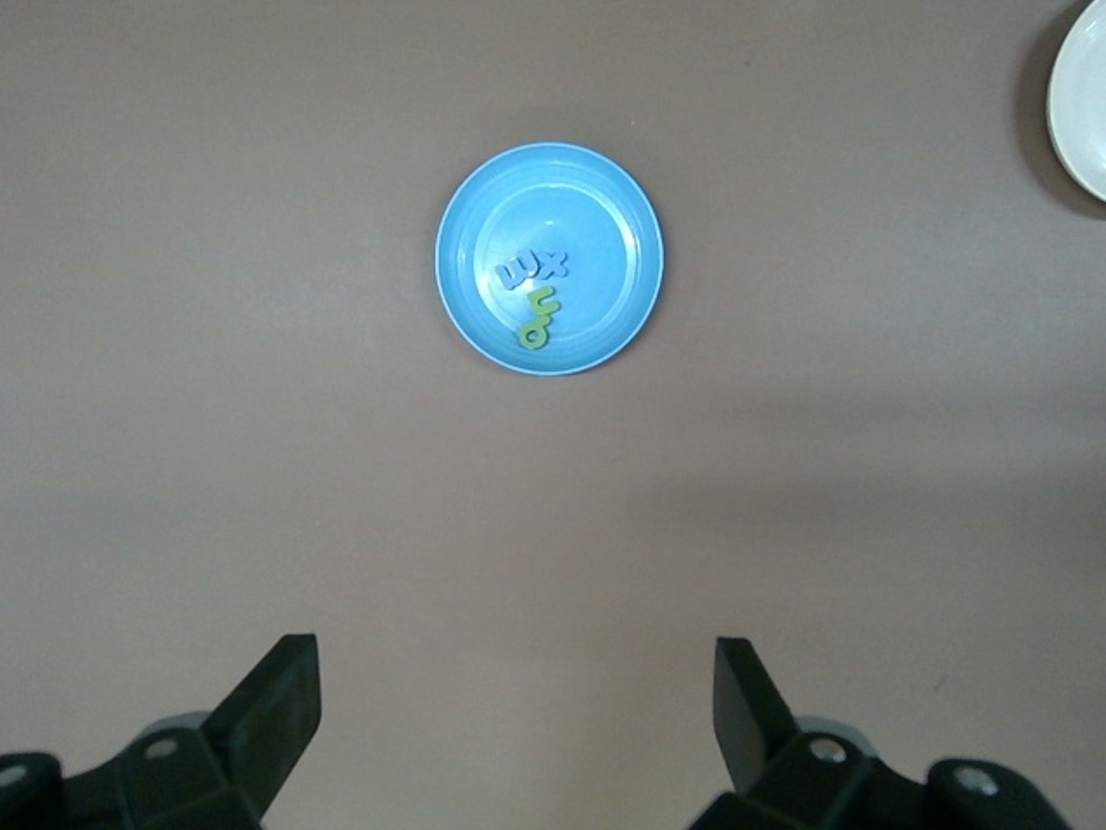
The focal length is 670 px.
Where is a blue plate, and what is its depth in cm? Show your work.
Location: (603, 208)
Edges: (549, 142), (549, 376)
Size in pixels = 376 - 142 = 234 px
True size ≈ 20.0 cm
Distance from the camera = focal length × true size / size in pixels = 670 × 20.0 / 234 = 57.3 cm
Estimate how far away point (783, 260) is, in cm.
59.7
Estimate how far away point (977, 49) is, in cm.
56.8
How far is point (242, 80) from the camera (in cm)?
59.6
